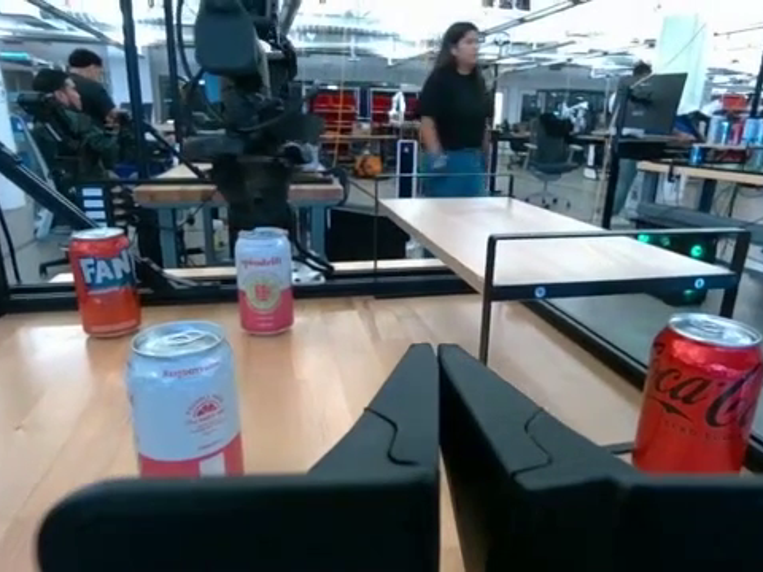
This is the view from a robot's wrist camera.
A scanner reads this picture one horizontal line at a time, beginning with the top line. Which of the pink can at <261, 247> or the red can at <706, 367> does it reach first?
the pink can
Reading the image line by line, starting at the top like a page of text, which of the pink can at <261, 247> or the red can at <706, 367> comes later?
the red can
Making a collage where they overlap and the real depth order is kept, which of the red can at <706, 367> or the pink can at <261, 247> goes in front?
the red can
Under the rule 'ignore the pink can at <261, 247> unless it is the nearer of it and the red can at <706, 367> to the lens', is the pink can at <261, 247> ignored?
yes
Numbering the items starting from the image's left edge, which gets number 1, the pink can at <261, 247> or the red can at <706, 367>?
the pink can
